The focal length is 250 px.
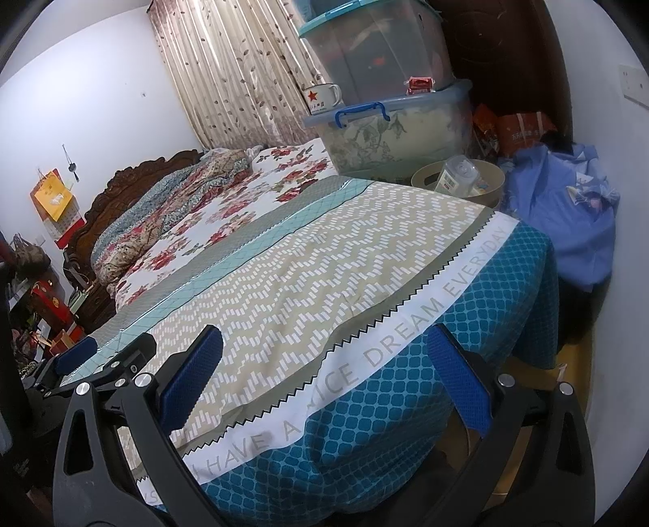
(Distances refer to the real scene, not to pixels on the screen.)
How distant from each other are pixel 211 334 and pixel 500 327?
24.8 centimetres

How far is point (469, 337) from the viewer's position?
7.71 inches

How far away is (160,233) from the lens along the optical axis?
132.7 centimetres

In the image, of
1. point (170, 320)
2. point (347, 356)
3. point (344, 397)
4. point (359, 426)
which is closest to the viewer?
point (359, 426)

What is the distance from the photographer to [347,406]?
7.45 inches

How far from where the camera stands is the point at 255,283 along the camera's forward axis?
39.0 cm

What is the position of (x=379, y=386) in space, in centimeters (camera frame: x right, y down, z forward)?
(4.9, 11.0, 19.5)

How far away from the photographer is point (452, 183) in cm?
38.6

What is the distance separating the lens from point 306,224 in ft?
1.66

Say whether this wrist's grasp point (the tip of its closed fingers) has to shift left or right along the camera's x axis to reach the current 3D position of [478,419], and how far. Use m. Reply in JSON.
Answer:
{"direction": "right", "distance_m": 0.048}

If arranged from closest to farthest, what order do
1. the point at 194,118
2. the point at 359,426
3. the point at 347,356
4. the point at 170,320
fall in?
the point at 359,426 → the point at 347,356 → the point at 170,320 → the point at 194,118

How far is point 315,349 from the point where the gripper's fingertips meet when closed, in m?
0.14

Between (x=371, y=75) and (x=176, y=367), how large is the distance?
74.6 cm

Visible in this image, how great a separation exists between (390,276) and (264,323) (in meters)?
0.17

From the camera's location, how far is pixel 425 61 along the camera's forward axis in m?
0.45

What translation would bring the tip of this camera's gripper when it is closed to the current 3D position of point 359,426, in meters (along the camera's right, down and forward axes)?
(0.028, 0.099, 0.041)

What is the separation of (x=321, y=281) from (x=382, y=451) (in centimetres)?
22.4

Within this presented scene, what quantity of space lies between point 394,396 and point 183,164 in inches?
106.80

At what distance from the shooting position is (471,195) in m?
0.38

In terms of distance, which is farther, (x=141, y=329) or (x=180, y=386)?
(x=141, y=329)

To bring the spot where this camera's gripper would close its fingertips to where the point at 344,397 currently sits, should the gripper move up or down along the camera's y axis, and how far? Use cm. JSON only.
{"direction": "down", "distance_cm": 8.4}

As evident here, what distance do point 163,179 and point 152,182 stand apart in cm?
12.9

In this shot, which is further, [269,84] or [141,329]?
[269,84]

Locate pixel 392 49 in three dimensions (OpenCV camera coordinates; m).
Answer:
(0.176, -0.544, 0.458)

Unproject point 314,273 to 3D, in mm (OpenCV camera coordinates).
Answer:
(-13, 18, 356)

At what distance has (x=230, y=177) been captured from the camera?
5.137ft

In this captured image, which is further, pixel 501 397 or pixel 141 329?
pixel 141 329
